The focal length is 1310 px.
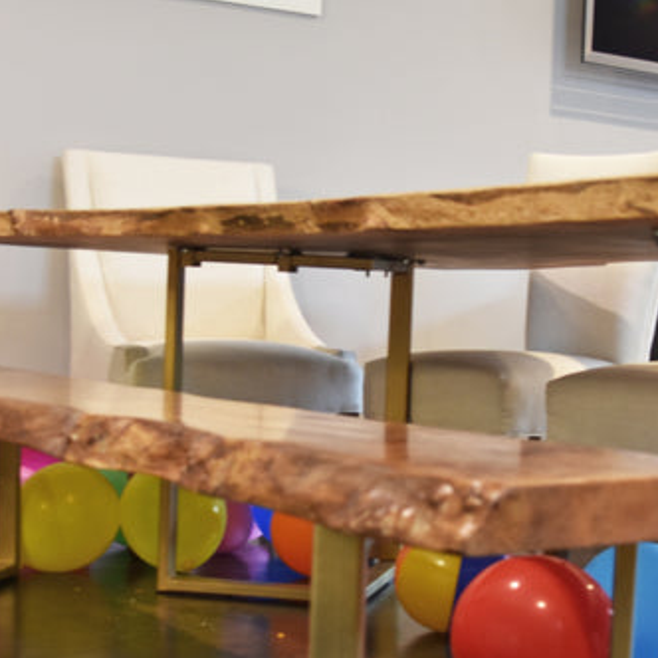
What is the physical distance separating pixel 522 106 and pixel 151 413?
3.03 metres

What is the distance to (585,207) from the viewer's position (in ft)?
4.55

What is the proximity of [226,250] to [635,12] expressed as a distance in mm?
2422

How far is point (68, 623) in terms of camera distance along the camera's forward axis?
7.38 ft

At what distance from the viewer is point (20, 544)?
2.64 m

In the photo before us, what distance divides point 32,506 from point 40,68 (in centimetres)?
150

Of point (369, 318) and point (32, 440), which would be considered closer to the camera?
point (32, 440)

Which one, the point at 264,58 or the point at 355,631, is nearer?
the point at 355,631

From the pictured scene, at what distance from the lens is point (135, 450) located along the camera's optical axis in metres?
1.42

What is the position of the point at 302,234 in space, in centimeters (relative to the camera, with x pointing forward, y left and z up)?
(179, 4, 13)

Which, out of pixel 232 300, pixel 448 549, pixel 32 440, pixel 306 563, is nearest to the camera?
pixel 448 549

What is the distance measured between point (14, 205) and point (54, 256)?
0.18 m

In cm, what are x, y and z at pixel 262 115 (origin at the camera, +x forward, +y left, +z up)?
(394, 19, 63)

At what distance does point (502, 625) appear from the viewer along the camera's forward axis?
159cm

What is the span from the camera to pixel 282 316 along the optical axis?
344 centimetres

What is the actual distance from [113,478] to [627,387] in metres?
1.27

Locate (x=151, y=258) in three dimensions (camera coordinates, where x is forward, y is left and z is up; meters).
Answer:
(3.51, 0.46, 0.18)

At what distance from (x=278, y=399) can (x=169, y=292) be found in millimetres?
446

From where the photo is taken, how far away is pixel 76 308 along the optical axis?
336cm

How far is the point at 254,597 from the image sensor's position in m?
2.48

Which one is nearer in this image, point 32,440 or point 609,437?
point 32,440

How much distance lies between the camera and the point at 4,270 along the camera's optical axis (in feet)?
12.0

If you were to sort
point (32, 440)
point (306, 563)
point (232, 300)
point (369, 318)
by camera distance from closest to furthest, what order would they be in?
1. point (32, 440)
2. point (306, 563)
3. point (232, 300)
4. point (369, 318)
